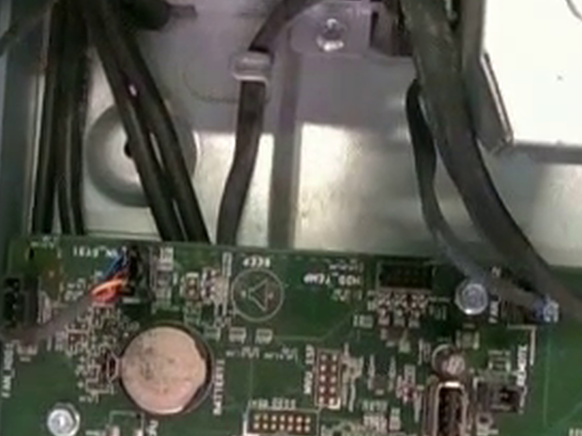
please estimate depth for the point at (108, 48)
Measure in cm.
21.6 cm.
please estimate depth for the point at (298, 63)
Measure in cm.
22.3 cm.
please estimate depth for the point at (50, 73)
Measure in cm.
22.2 cm.
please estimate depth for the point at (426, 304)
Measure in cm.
20.0 cm.
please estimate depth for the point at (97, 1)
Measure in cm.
21.3 cm.
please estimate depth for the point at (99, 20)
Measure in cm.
21.6 cm.
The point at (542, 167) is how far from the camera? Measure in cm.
21.9 cm.
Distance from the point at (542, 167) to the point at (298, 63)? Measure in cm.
6.8 cm.
